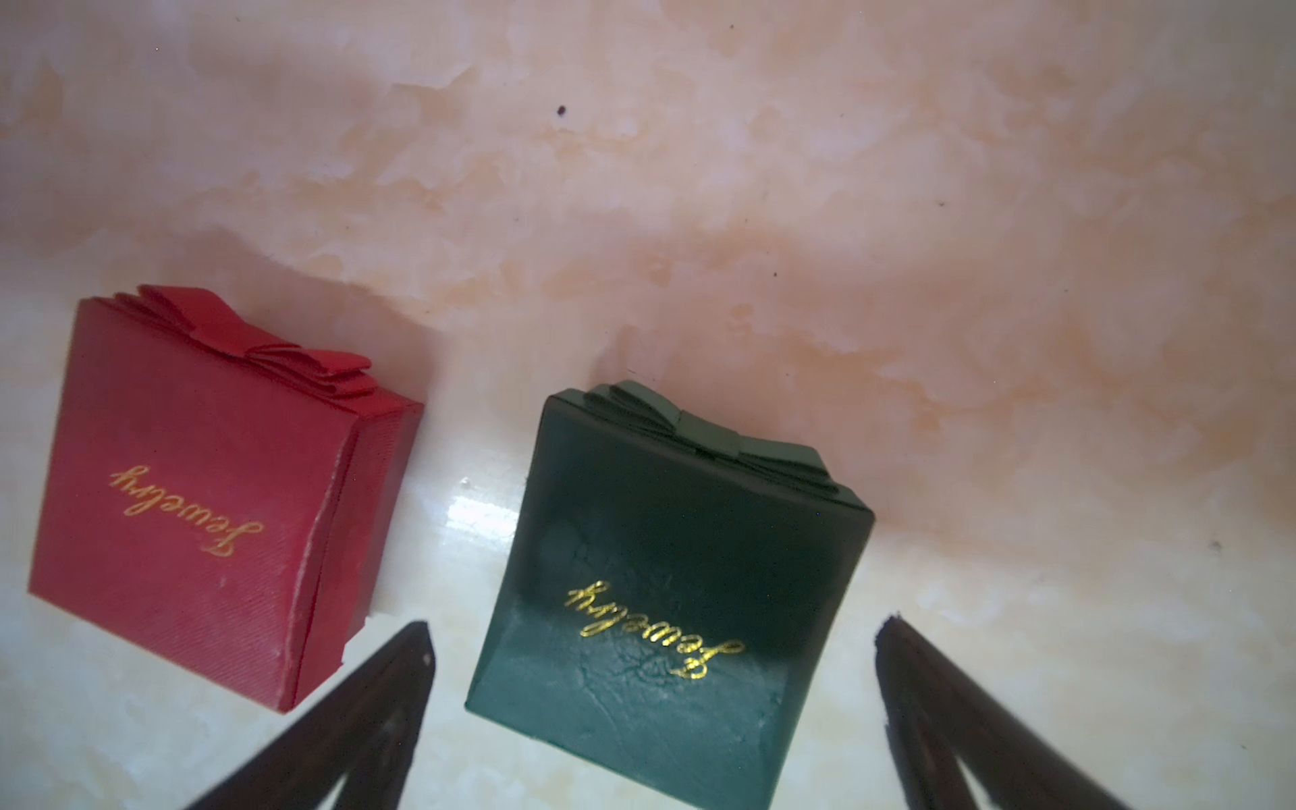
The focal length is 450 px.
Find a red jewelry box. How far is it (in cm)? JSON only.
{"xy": [231, 453], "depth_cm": 11.9}
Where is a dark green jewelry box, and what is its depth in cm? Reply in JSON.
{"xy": [690, 538], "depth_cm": 10.9}
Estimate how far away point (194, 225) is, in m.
0.153
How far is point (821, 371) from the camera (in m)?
0.138
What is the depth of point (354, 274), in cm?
14.9
